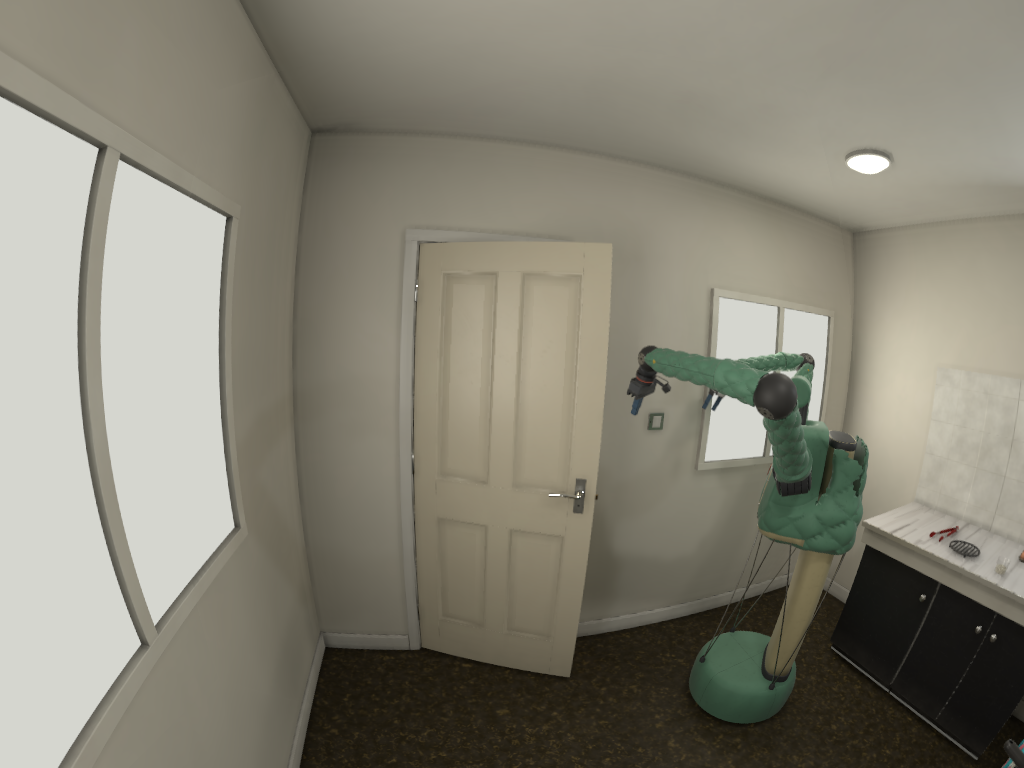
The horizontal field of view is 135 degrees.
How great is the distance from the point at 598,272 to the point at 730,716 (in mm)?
2006

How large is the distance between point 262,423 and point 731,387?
4.799 ft

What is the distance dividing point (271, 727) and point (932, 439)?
338.9 cm

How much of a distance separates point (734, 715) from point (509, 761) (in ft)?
3.26

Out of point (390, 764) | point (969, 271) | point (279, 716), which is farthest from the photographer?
point (969, 271)

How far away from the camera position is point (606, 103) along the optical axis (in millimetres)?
1324

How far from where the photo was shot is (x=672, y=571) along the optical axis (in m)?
2.20

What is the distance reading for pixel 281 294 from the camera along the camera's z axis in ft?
4.86

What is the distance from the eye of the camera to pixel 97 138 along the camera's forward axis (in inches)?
14.16

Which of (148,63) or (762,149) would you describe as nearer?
(148,63)

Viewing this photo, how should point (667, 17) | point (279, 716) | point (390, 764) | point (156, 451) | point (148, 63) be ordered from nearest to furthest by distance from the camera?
point (148, 63)
point (156, 451)
point (667, 17)
point (279, 716)
point (390, 764)

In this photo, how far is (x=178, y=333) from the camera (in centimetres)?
75.3

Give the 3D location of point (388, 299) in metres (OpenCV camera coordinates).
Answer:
(-0.510, -0.349, 1.724)

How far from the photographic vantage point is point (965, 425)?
4.669ft

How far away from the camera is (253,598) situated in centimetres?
110.3

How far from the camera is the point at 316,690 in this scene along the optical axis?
152.6 centimetres

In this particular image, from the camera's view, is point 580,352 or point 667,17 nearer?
point 667,17

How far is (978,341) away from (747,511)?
67.90 inches

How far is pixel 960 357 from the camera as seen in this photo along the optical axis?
4.820ft

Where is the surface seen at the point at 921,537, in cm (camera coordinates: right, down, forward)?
(193.8, 72.6, 131.4)

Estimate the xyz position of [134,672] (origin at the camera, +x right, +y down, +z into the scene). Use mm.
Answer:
(-651, 497, 425)

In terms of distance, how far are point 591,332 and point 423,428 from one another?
2.617 ft

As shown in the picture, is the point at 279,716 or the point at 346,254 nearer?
the point at 279,716
